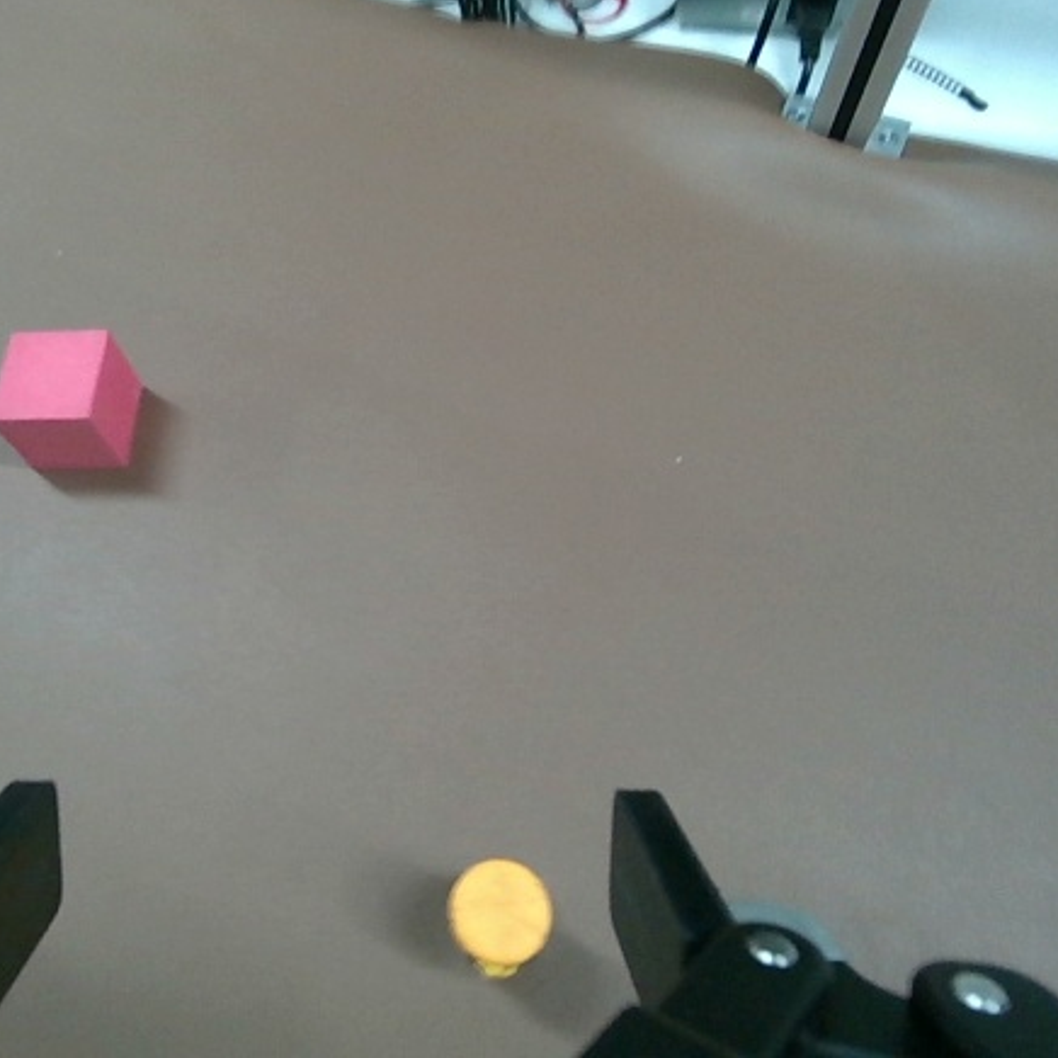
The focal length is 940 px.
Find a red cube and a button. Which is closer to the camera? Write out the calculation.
Red cube: at (66, 401), depth ≈ 51.1 cm
Button: at (498, 916), depth ≈ 35.9 cm
Compare the depths: 35.9 < 51.1
Closer to the camera: button
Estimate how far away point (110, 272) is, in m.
0.629
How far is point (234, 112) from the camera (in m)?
0.686
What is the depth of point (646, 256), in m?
0.584
